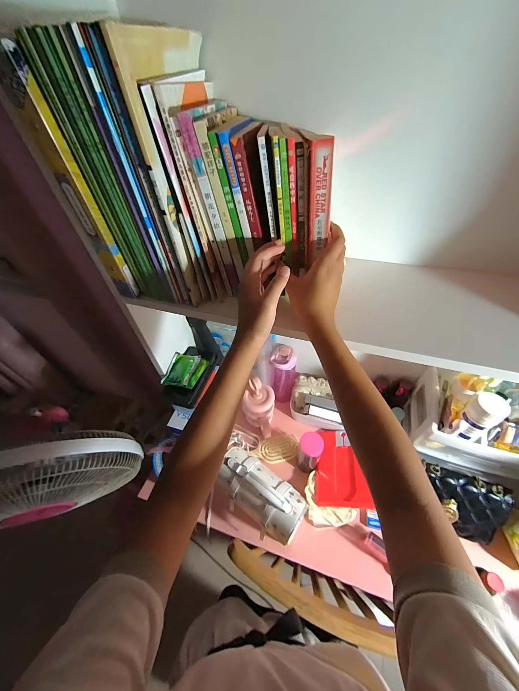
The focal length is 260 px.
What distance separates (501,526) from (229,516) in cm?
59.8

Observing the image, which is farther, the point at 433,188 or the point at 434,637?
the point at 433,188

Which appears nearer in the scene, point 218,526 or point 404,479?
point 404,479

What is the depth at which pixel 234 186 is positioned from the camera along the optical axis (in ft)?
1.056

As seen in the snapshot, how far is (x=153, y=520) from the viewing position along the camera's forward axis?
280mm

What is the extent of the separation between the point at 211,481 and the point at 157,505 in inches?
2.58

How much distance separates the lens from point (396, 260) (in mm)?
527

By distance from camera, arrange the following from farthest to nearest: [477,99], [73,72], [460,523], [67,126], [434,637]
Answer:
[460,523], [477,99], [67,126], [73,72], [434,637]

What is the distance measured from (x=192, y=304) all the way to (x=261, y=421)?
447 millimetres

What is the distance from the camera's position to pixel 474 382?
0.498 meters

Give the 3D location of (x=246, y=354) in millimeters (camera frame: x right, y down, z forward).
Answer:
(-17, 12, 335)

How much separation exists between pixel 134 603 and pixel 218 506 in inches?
19.59

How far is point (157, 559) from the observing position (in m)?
0.266

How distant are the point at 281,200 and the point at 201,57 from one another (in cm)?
26.1

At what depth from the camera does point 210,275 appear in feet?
1.313

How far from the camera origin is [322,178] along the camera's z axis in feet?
0.970

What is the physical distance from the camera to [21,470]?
17.44 inches

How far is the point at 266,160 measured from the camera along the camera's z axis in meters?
0.304

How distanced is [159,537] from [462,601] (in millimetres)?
265

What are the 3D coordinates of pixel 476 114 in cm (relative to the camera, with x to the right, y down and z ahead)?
(32.2, -34.3, 38.6)

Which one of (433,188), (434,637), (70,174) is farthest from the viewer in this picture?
(433,188)

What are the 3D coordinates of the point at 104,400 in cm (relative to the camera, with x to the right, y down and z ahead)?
(-85.1, 30.3, 142.6)

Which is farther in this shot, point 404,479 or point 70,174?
point 70,174
